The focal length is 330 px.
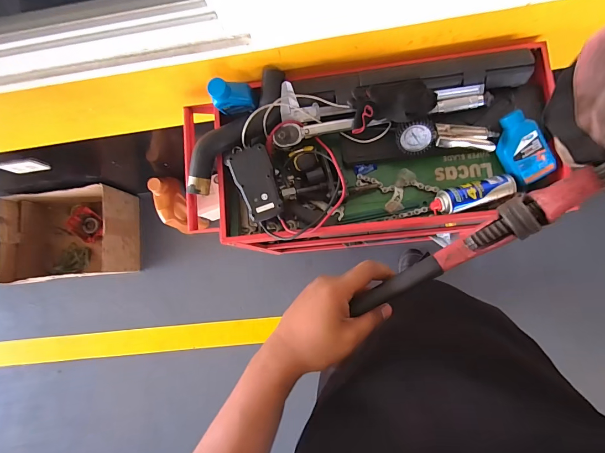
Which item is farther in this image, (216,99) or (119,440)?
(119,440)

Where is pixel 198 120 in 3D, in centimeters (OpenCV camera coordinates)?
(-23.8, -24.3, 76.6)

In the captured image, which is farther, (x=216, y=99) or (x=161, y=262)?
(x=161, y=262)

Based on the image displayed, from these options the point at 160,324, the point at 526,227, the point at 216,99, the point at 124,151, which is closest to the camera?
the point at 526,227

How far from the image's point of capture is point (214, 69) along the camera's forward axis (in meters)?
0.66

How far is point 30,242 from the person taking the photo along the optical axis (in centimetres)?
143.6

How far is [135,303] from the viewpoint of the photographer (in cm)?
150.6

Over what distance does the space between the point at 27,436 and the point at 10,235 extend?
0.91m

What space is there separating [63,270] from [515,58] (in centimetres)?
174.9

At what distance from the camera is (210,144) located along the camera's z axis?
0.67 meters

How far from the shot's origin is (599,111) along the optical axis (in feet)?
0.79

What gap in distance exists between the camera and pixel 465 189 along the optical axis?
25.37 inches

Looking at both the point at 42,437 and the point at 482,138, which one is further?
the point at 42,437

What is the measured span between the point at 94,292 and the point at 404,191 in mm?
1340

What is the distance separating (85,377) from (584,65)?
1956 millimetres

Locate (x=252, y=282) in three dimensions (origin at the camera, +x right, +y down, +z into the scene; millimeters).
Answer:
(-245, 275, 1637)

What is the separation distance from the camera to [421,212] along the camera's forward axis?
69.3 cm

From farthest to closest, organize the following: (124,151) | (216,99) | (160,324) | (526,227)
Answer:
(160,324) → (124,151) → (216,99) → (526,227)

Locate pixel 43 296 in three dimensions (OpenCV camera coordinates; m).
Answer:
(-1.033, 0.279, 1.332)

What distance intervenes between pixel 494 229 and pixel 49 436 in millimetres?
2026

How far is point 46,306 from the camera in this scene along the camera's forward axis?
1340 mm

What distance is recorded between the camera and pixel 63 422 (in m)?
1.52

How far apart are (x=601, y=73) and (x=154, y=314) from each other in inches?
65.06
